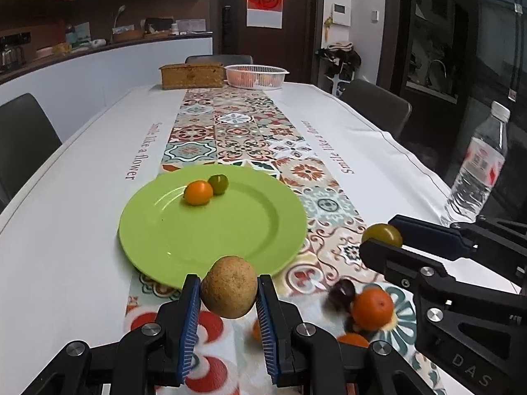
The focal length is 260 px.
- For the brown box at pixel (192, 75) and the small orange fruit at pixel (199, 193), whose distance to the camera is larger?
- The brown box, I'd say.
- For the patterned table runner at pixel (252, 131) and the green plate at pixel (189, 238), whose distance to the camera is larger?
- The patterned table runner, I'd say.
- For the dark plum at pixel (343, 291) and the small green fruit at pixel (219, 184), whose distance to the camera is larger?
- The small green fruit, I'd say.
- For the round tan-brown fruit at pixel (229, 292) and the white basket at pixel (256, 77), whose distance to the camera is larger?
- The white basket, I'd say.
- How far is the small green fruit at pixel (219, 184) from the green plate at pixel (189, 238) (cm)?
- 8.9 cm or so.
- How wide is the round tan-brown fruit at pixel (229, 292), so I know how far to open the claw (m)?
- 0.024 m, roughly.
